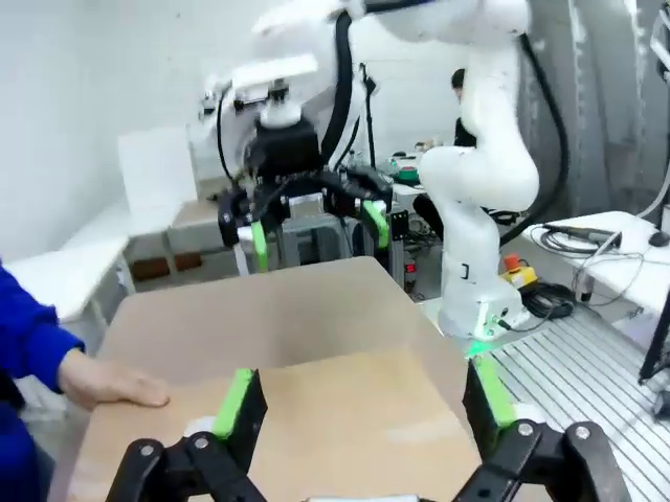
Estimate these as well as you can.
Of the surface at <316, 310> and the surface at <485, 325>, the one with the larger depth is the surface at <316, 310>.
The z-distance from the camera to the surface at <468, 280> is 64cm.
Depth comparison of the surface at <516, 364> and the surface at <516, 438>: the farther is the surface at <516, 364>.
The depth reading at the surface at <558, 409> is 44cm.
